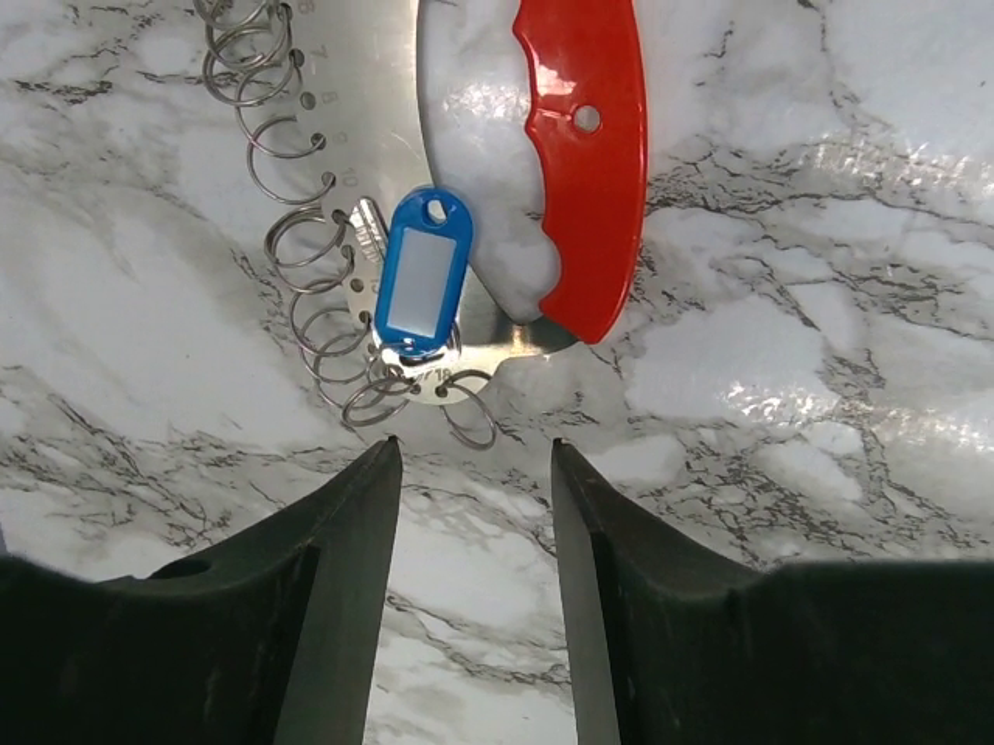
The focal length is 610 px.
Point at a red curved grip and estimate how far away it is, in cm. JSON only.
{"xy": [581, 42], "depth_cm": 14.0}
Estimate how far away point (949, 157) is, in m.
0.142
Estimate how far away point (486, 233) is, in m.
0.168
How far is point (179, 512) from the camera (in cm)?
23.8
